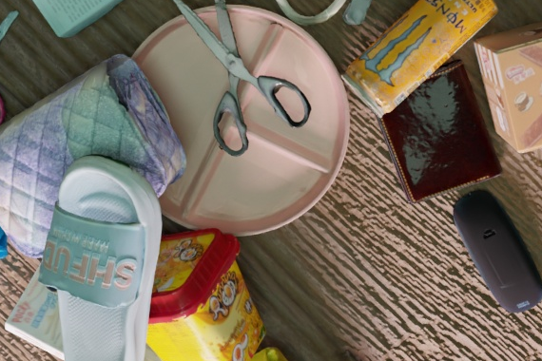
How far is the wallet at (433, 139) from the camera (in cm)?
84.4
